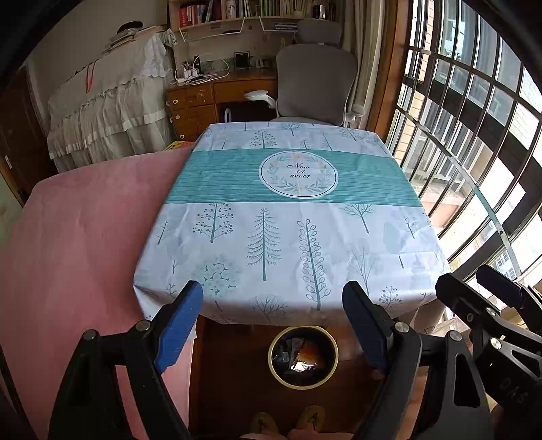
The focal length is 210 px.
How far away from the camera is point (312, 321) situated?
40.3cm

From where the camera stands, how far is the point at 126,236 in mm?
582

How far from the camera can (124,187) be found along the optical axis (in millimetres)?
734

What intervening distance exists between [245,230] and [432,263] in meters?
0.41

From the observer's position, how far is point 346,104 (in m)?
1.05

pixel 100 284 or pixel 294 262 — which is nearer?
pixel 294 262

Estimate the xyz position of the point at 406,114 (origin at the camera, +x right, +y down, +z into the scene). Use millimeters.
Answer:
(742, -617, 832)

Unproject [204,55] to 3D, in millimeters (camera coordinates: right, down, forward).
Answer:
(-554, -1455, 1247)

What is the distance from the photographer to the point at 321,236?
41.7 centimetres

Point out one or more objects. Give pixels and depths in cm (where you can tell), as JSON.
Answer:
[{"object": "grey high-backed office chair", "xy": [314, 81], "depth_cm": 100.7}, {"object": "tall barred window", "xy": [474, 142]}]

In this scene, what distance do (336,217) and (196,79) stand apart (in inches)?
56.60

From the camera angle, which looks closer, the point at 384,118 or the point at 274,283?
the point at 274,283

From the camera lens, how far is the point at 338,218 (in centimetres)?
44.7

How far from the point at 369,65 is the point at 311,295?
3.967 ft

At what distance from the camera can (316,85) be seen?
1.02 metres

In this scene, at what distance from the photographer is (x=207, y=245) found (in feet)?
1.32

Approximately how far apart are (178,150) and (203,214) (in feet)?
2.00

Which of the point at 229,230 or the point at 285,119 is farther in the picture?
the point at 285,119
